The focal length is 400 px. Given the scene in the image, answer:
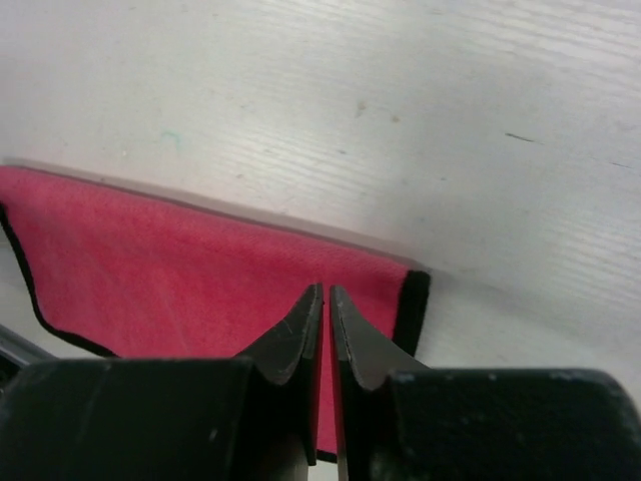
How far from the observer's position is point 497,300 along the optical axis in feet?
0.562

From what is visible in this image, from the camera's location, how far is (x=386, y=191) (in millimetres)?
174

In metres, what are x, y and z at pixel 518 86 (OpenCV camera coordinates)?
(0.068, -0.058, 0.140)

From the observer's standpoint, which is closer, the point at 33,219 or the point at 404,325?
the point at 404,325

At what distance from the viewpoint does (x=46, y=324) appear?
0.311 meters

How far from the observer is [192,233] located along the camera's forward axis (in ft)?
0.663

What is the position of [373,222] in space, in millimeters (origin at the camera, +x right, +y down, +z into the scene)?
(20, -11, 181)

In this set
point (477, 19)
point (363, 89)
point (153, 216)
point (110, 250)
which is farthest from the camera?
point (110, 250)

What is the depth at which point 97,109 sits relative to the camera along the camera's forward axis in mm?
223

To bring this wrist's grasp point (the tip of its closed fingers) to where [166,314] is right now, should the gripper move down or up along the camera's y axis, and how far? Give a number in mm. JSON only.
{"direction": "down", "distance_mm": 24}

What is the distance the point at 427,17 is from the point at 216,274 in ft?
0.498

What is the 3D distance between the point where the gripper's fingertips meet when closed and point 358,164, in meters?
0.061

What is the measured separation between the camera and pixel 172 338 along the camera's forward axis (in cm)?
25.0

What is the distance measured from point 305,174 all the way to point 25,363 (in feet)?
1.153

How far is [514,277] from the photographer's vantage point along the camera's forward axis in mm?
165

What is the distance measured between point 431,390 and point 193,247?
189 mm

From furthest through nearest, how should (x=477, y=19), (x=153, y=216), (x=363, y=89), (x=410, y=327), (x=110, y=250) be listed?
1. (x=110, y=250)
2. (x=153, y=216)
3. (x=410, y=327)
4. (x=363, y=89)
5. (x=477, y=19)

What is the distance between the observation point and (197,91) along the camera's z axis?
19.3 cm

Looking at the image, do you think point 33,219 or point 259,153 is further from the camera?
point 33,219

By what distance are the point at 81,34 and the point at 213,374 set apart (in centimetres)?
24.6

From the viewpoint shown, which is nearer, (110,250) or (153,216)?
(153,216)

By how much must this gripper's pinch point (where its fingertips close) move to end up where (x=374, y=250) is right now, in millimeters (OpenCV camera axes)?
(23, -16, 36)

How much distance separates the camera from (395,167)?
0.168 m

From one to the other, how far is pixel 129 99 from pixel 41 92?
0.072m

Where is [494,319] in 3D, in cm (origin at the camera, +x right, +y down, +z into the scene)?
(7.4, 3.2, 17.5)

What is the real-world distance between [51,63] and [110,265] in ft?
0.396

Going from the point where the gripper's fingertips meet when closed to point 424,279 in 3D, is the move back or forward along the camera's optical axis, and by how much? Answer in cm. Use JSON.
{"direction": "forward", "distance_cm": 2.8}
